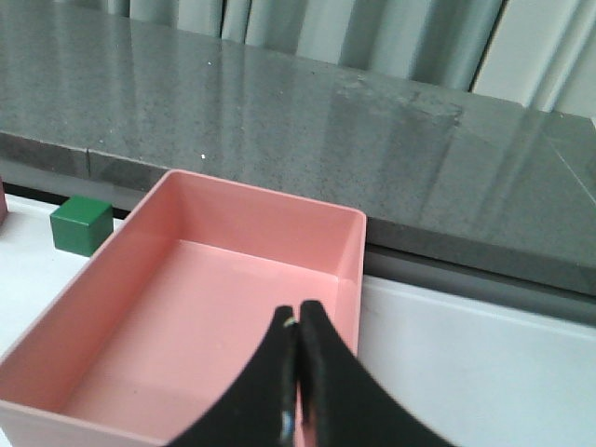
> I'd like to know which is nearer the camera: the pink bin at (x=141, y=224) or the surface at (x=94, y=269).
the surface at (x=94, y=269)
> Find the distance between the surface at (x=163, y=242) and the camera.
around 0.543 meters
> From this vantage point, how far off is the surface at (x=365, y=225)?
around 0.520 meters
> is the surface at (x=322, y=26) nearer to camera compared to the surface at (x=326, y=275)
no
